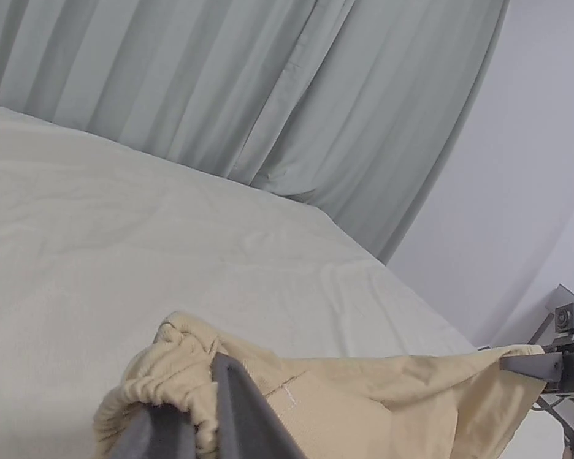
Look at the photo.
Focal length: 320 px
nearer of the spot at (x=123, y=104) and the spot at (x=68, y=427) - the spot at (x=68, y=427)
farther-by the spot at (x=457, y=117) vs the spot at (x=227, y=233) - 45 inches
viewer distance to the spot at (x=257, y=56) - 45 inches
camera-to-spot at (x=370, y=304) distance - 35 inches
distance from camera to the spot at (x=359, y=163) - 67 inches
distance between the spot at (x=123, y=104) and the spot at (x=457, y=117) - 78 inches
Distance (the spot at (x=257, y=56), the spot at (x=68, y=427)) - 50 inches
